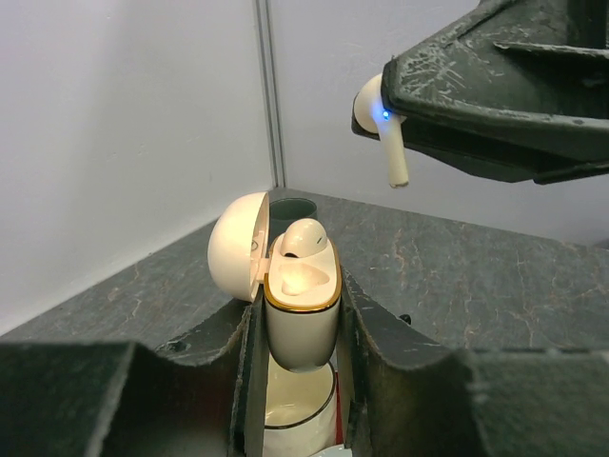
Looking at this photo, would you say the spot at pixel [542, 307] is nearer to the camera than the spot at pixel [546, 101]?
nope
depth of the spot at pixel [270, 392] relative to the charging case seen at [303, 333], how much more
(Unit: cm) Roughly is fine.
26 centimetres
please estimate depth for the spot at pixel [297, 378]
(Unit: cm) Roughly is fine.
35 centimetres
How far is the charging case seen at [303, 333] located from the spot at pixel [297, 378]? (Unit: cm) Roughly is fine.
28 centimetres
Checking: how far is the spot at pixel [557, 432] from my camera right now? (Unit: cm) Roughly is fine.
3 centimetres
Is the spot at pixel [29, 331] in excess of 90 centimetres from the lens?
nope
